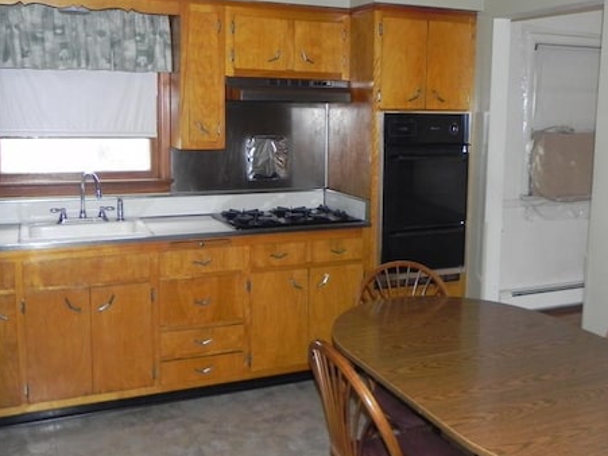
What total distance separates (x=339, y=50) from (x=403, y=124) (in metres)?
0.63

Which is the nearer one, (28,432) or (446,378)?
(446,378)

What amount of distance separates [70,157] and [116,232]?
20.3 inches

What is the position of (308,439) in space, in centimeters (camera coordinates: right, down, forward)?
(2, 100, 313)

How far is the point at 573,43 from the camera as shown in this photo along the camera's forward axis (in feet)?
15.6

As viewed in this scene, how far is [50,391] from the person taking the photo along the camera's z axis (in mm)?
3241

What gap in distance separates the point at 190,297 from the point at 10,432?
107cm

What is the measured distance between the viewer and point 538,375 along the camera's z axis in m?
2.00

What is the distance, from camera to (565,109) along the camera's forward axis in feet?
15.9

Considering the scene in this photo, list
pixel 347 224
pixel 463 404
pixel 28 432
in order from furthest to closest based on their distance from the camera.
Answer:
pixel 347 224 > pixel 28 432 > pixel 463 404

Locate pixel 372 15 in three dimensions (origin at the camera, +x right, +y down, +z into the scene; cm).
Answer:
(39, -121, 369)

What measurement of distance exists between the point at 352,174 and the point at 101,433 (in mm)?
2008

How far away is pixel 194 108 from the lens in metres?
3.63

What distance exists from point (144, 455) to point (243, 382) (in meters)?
0.81

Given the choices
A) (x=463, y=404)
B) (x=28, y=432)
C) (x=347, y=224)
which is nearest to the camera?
(x=463, y=404)

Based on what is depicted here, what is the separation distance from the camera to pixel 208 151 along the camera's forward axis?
393cm

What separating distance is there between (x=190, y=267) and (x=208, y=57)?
1.18 m

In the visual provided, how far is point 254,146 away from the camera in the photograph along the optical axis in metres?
4.05

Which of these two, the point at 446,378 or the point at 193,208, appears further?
the point at 193,208

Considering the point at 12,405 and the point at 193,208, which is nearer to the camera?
the point at 12,405

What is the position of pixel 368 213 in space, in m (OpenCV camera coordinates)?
(0.38, -0.08, 3.80)

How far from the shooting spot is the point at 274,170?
4.14 metres

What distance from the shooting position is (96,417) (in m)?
3.33
